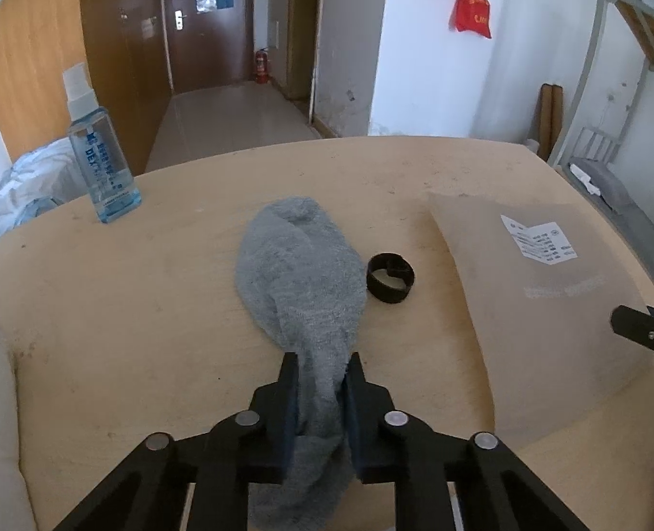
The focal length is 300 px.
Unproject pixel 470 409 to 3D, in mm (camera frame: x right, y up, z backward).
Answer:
(67, -66, -114)

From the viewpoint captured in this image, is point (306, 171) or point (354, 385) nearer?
point (354, 385)

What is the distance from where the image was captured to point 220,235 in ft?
0.585

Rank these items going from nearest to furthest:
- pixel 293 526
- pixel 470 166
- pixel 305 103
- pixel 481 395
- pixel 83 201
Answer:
pixel 293 526
pixel 481 395
pixel 83 201
pixel 470 166
pixel 305 103

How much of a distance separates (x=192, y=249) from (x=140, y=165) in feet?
5.983

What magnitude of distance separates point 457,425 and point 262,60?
12.223ft

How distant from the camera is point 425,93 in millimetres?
1283

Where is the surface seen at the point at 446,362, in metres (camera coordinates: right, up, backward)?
(0.059, -0.046, -0.131)

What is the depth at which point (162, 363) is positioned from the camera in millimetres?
120

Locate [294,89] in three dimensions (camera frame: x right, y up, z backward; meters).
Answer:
(-0.285, 1.606, -2.353)

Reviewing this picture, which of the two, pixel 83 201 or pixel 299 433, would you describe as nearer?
pixel 299 433

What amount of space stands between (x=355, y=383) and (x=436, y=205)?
15.0 centimetres

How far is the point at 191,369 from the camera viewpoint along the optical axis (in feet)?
0.392

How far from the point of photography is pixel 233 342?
0.131 metres

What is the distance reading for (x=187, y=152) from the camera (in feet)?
5.814

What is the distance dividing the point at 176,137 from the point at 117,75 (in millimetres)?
897

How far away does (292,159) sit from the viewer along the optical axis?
9.60 inches

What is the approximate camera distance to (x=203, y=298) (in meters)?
0.147

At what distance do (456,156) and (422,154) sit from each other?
0.044m

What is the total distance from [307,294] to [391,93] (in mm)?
1440

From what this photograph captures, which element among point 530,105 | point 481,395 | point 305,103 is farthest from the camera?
point 305,103

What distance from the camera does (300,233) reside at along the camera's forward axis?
150 mm

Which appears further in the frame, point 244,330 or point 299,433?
point 244,330
